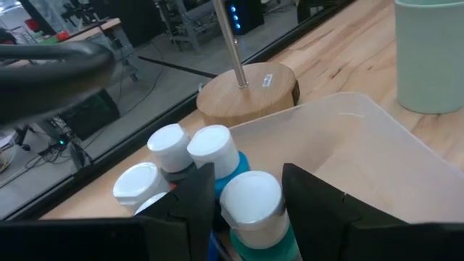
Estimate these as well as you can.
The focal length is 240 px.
the teal bottle at <253, 210> side-to-side offset (centimeters; use signs: + is right): -0.2
the teal bottle at <253, 210> up/down offset (gripper frame) (centimeters; positive means down): 0.6
the teal bottle at <253, 210> depth estimate (centimeters): 9.4
